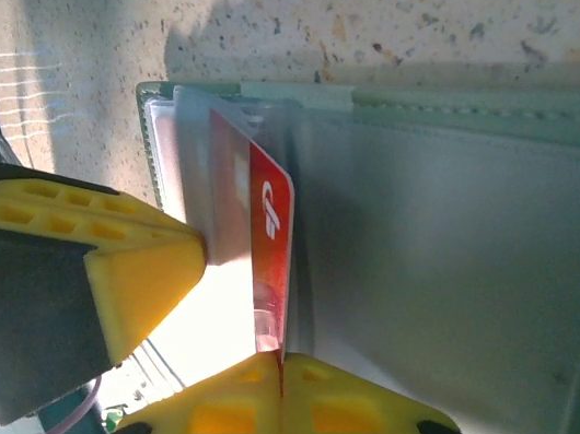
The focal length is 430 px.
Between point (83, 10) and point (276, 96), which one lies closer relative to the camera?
point (276, 96)

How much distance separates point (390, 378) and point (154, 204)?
0.13 m

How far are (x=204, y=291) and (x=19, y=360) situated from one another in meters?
0.07

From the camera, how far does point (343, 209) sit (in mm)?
96

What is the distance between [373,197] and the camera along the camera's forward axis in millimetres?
89

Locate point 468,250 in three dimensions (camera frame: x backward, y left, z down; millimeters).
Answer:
(-75, -31, 6)

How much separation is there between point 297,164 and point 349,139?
1.8 centimetres

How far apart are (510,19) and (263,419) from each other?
0.228 ft

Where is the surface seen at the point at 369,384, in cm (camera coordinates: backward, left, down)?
(-7.5, -1.4, 2.9)

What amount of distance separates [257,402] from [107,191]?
9.9 centimetres

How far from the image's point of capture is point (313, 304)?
0.12 meters

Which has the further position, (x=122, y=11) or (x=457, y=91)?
(x=122, y=11)

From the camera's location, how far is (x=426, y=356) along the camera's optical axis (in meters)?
0.09

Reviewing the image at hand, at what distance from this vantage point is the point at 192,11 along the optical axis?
12.4 centimetres

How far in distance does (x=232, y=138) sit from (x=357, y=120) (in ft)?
0.11

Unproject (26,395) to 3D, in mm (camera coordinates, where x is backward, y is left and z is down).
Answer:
(-109, 69, 47)

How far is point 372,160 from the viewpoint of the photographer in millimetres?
87

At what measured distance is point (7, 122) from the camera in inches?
18.30

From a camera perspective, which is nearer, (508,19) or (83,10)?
(508,19)

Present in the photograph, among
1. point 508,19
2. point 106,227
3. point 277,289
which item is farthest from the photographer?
point 106,227

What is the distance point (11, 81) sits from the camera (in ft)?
1.22

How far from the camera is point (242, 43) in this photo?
111 mm

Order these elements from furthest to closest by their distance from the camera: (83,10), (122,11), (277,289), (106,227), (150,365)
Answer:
1. (150,365)
2. (83,10)
3. (122,11)
4. (106,227)
5. (277,289)
